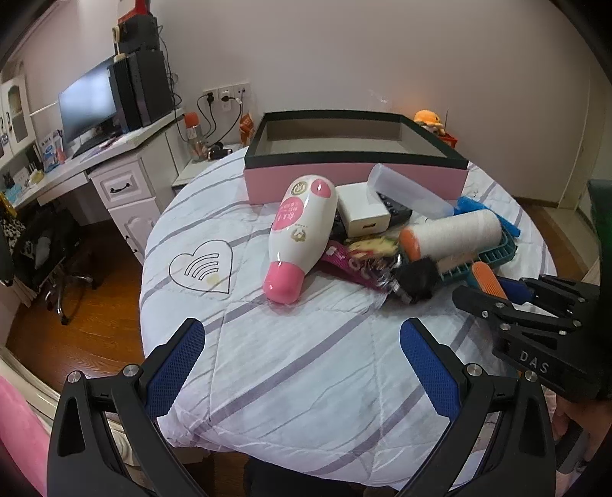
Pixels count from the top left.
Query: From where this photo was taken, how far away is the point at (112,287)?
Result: 104.7 cm
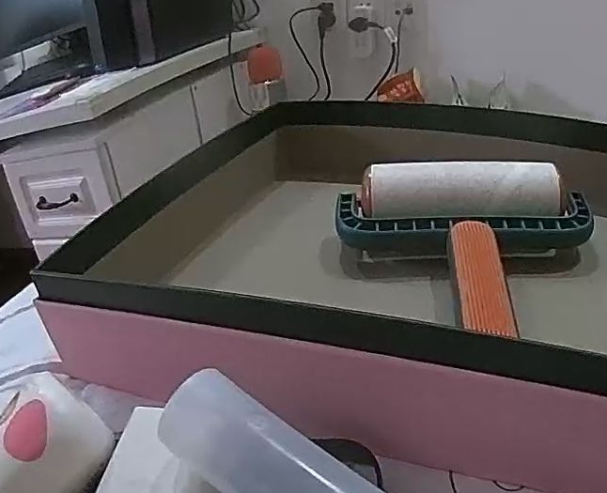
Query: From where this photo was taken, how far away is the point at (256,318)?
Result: 18.8 cm
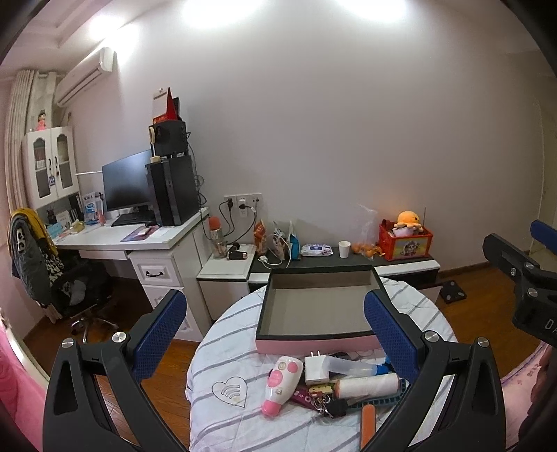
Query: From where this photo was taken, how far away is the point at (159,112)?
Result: 93.4 cm
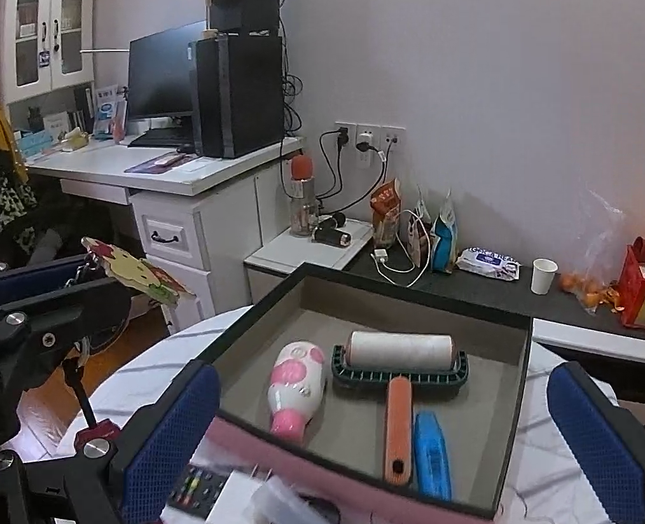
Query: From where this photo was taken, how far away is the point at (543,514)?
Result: 22.3 cm
